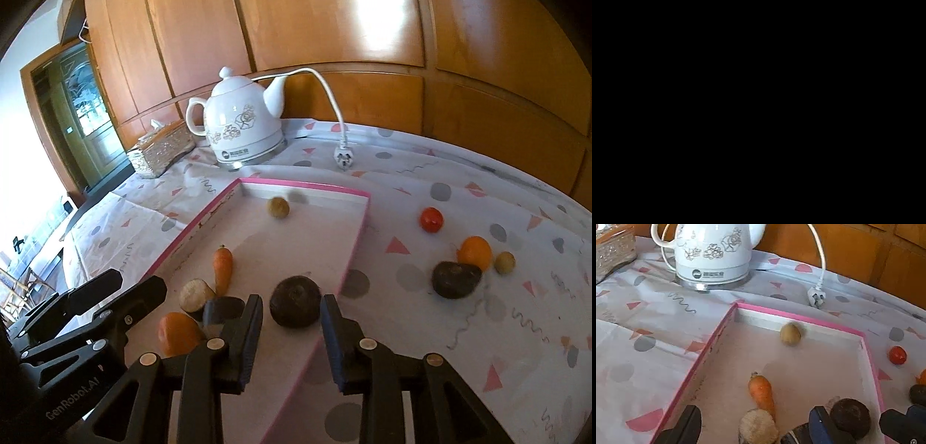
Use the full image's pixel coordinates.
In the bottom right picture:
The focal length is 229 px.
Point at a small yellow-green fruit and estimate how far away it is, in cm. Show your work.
Pixel: (790, 333)
Edges: (782, 327), (798, 342)
Size in the image = √((798 - 782)² + (342 - 327)²) = 22 px
Actual size ≈ 2.9 cm
Depth = focal length × actual size / size in the image = 229 × 2.9 / 22 = 30.2 cm
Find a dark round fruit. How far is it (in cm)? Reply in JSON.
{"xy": [850, 418], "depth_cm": 18.7}
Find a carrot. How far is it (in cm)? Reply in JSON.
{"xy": [761, 392], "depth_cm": 21.0}
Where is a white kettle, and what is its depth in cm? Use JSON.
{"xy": [715, 238], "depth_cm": 34.0}
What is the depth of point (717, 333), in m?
0.259
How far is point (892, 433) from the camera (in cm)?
12.3
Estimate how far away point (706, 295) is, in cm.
37.4
